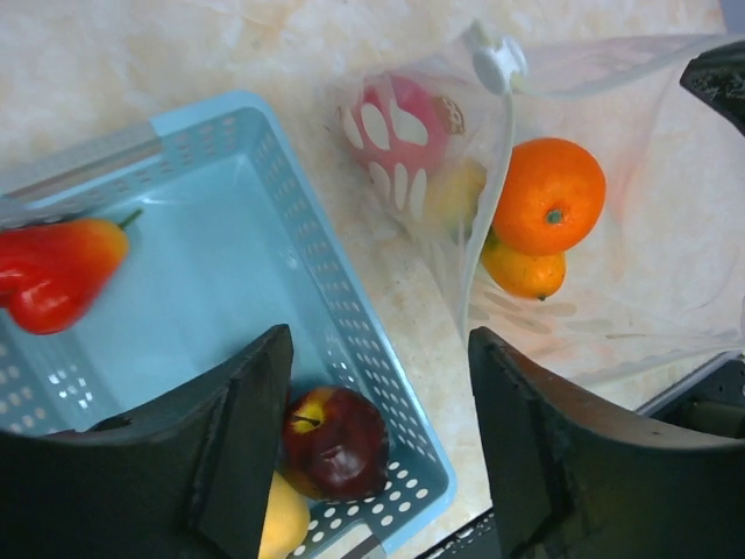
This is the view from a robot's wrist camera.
Question: Looking at the image, how far left or right of the fingertips is the yellow fruit at (288, 515)?
Answer: 59 mm to the left

